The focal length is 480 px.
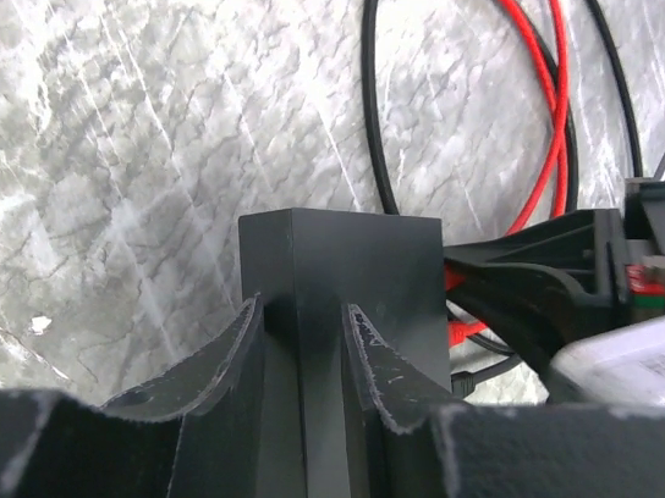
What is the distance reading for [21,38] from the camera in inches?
6.21

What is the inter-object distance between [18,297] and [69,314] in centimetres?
1.6

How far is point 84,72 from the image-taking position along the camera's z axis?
0.550 feet

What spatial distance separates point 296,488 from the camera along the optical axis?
0.485ft

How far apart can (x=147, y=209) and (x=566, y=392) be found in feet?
0.491

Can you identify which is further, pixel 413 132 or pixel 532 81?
pixel 532 81

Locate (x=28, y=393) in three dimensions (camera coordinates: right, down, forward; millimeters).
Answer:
(-23, 11, 35)

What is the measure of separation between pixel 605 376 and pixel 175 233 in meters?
0.150

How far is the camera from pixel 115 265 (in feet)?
0.562

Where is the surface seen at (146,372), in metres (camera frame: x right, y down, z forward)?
(-0.069, 0.046, 0.176)

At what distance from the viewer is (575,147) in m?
0.330

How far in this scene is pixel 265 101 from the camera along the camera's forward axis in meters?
0.207

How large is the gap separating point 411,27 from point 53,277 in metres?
0.209

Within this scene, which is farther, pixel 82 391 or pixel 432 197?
pixel 432 197

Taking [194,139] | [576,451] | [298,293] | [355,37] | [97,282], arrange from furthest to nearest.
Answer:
1. [355,37]
2. [194,139]
3. [97,282]
4. [298,293]
5. [576,451]

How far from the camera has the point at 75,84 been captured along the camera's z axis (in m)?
0.166

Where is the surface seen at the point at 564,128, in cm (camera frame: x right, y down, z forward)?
(15.2, -7.9, 31.5)

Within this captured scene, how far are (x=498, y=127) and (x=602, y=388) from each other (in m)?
0.233

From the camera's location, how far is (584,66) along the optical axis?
0.348 meters

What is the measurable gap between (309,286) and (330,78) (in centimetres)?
11.8

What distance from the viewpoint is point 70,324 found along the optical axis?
0.533 ft

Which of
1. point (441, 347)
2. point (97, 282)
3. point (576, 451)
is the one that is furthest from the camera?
point (441, 347)

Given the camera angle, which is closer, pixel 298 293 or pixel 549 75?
pixel 298 293
